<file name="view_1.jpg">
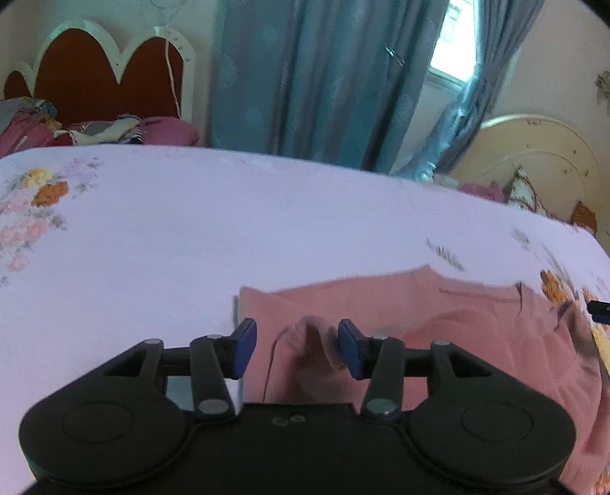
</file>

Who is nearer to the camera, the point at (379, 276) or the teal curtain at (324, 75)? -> point at (379, 276)
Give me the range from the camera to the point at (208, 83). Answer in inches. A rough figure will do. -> 41
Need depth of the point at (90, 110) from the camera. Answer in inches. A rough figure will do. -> 39
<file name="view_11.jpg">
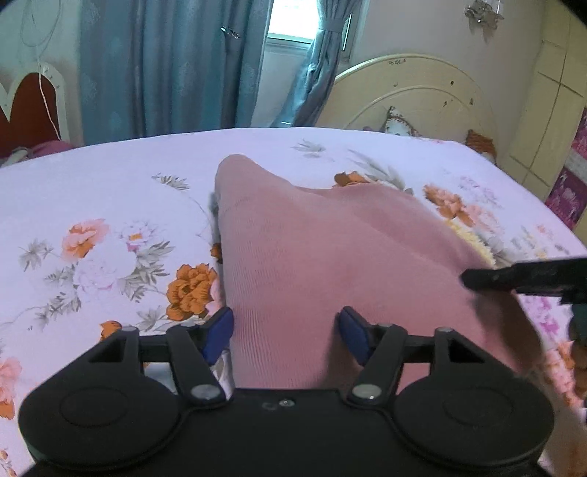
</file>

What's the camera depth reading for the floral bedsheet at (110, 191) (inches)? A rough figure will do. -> 11
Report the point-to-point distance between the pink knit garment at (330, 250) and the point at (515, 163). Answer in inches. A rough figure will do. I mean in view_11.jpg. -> 114
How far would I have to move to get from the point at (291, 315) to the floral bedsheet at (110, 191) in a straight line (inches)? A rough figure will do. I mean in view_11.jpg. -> 11
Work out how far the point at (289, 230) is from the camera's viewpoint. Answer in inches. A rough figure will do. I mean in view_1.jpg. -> 12
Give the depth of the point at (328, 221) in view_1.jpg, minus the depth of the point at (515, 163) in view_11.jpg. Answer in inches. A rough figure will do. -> -61
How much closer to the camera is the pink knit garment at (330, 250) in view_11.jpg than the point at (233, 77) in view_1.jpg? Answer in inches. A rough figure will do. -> 31
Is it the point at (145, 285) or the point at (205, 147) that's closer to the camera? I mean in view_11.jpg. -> point at (145, 285)
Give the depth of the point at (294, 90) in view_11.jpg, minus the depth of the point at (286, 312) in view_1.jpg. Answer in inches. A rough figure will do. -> 39
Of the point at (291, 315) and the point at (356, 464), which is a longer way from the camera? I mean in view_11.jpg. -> point at (291, 315)
